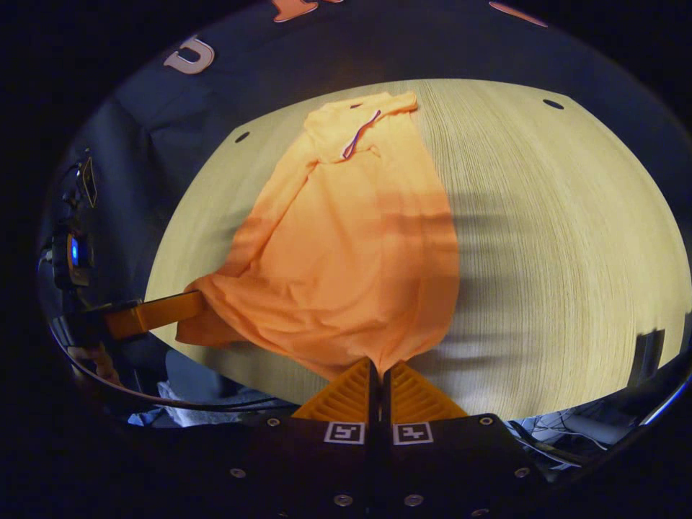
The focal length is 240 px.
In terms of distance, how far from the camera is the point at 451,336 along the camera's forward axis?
0.540 ft

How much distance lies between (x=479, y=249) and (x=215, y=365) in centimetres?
35.4

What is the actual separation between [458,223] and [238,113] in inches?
31.41

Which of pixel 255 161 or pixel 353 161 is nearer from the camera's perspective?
pixel 353 161

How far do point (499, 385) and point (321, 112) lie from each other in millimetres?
600

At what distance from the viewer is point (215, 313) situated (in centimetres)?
20.6

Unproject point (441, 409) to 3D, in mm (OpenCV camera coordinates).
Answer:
(40, 76, 76)

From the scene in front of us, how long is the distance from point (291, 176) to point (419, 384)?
0.308 metres

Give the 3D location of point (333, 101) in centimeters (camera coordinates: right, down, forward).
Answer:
(-5.0, -46.1, 46.2)

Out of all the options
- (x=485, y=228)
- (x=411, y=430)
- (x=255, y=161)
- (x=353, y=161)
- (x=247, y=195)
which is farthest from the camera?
(x=255, y=161)

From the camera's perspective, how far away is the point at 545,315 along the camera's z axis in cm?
13.7

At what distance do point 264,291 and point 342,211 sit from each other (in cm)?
12.9

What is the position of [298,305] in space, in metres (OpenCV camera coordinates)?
(-0.045, 0.048, 0.207)

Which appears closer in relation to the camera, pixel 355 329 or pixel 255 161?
pixel 355 329

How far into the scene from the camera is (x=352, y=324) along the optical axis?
0.180 metres

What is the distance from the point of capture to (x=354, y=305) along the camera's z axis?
192 mm

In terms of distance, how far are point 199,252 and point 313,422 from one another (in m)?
0.385

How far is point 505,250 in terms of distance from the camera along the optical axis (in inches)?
6.90

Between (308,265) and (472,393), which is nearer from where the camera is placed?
(472,393)

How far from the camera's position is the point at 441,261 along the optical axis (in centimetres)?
18.9

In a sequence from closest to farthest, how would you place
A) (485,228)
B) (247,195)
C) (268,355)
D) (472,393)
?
(472,393)
(485,228)
(268,355)
(247,195)

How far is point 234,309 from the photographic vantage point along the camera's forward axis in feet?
0.673

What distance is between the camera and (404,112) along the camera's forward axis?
0.322m
